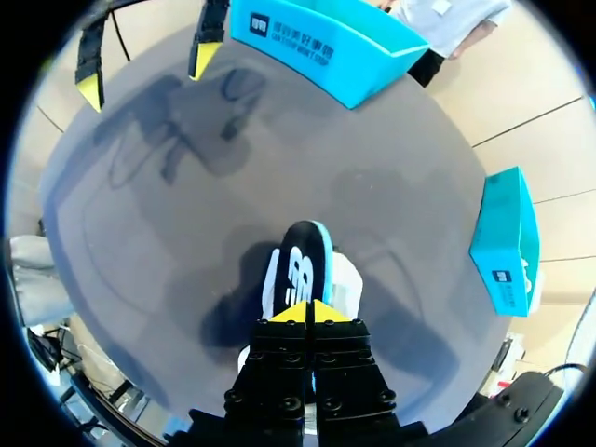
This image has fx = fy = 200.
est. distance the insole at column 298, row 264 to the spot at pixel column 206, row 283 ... 15.8 cm
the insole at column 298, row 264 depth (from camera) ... 13.1 cm
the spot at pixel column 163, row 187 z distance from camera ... 21.3 cm
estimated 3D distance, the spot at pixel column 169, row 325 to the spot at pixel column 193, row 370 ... 7.7 cm
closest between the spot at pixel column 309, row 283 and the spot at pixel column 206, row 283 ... The spot at pixel column 309, row 283
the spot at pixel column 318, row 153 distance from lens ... 27.6 cm
